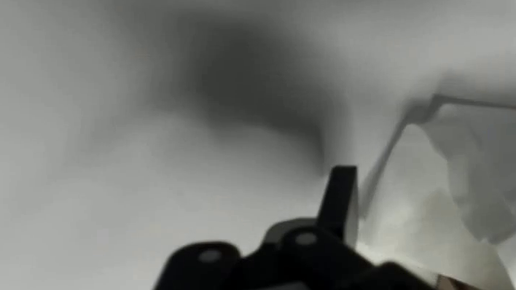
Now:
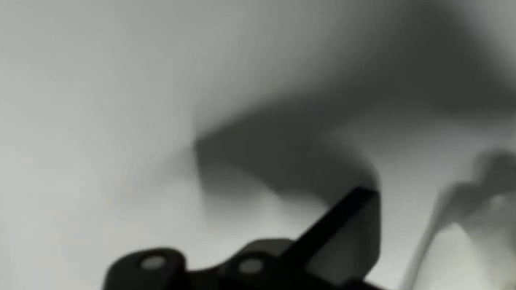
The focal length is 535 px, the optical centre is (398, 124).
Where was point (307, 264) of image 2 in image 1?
on the gripper
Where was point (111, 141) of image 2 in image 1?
out of view
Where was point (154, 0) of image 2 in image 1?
out of view
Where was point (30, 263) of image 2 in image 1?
out of view
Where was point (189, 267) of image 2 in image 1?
on the gripper
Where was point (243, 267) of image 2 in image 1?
on the gripper
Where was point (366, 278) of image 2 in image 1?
on the gripper
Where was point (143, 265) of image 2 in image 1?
on the gripper
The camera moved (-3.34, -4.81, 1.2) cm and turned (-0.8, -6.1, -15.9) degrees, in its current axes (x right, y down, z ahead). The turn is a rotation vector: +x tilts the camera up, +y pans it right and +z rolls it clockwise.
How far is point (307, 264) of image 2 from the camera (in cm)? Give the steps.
In image 1: it moves with the camera, so can't triangulate
Depth by eye ~ 11.1 cm
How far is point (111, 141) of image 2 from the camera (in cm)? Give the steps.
In image 1: out of view, so can't triangulate
Depth by eye ~ 13.3 cm
